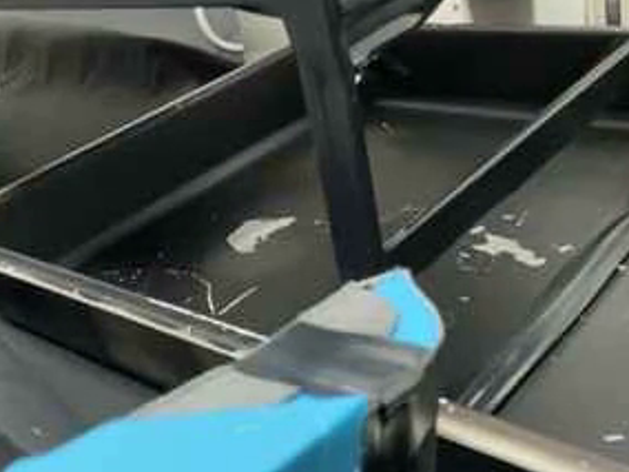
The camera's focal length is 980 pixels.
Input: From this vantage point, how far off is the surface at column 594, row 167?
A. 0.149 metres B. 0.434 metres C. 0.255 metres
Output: B. 0.434 metres
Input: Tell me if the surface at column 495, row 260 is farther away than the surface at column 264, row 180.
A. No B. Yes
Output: A. No
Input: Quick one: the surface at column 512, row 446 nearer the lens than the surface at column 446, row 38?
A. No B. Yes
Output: B. Yes
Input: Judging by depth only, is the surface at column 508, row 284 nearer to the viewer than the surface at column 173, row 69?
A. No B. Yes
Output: B. Yes
